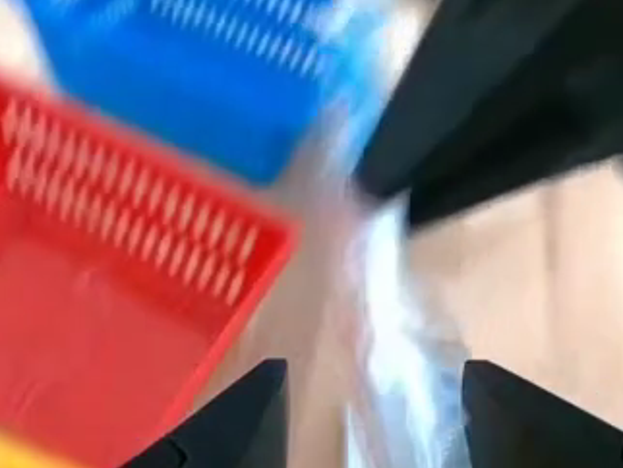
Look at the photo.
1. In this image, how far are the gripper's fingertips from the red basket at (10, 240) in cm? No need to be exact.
22 cm
